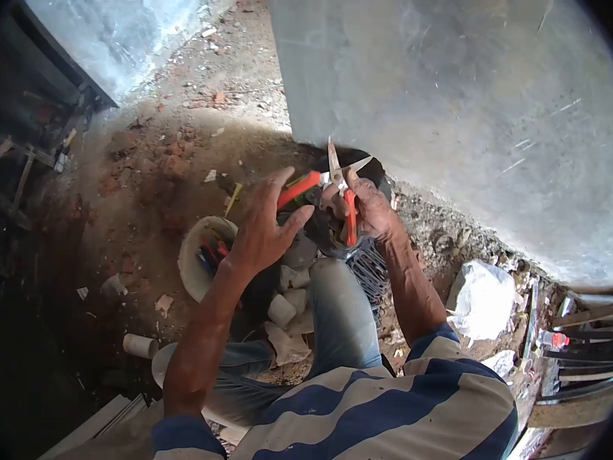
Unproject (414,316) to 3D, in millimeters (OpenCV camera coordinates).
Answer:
(190, 149, 362)

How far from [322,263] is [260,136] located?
2.054 feet

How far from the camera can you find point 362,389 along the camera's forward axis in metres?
0.277

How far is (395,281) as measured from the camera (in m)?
0.387

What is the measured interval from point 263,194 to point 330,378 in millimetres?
342

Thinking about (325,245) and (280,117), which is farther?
(280,117)

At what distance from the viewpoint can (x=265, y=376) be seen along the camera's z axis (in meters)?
0.732

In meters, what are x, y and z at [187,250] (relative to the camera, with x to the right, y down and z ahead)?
(-0.373, 0.066, 0.676)

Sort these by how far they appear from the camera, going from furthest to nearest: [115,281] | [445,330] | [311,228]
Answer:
[115,281] → [311,228] → [445,330]

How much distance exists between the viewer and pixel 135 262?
82.8 centimetres

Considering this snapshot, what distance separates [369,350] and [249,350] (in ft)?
1.031

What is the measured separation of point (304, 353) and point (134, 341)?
2.179 ft

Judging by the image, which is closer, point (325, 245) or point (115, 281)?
point (325, 245)

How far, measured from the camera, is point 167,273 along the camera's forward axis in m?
0.805

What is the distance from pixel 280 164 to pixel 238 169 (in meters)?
0.177

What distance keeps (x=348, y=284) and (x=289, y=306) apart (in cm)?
22.6

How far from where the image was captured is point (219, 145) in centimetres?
94.8

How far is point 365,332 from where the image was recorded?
51.9 centimetres

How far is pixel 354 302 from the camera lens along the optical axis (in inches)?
21.51

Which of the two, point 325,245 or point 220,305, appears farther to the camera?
point 325,245

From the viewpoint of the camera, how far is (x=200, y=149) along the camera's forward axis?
944 millimetres

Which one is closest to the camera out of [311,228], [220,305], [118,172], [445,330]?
[220,305]

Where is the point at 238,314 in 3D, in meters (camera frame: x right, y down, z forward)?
(-0.251, 0.313, 0.812)
